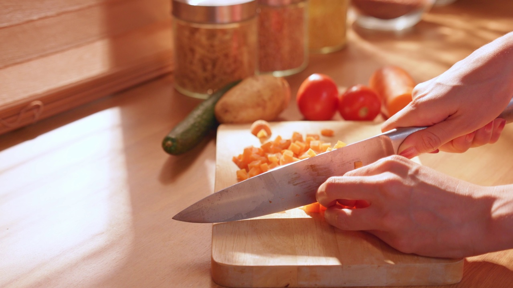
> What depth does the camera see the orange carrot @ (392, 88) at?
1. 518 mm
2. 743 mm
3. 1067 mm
3. 1067 mm
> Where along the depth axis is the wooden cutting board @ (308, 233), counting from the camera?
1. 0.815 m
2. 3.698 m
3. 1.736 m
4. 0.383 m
1. 0.815 m
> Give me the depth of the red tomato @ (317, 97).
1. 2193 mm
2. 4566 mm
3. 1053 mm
3. 1053 mm
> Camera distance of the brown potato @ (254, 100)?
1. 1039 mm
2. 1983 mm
1. 1039 mm
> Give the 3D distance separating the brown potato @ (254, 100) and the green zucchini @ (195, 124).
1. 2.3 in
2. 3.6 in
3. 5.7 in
2. 3.6 in
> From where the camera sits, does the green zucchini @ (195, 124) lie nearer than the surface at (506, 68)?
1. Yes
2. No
2. No
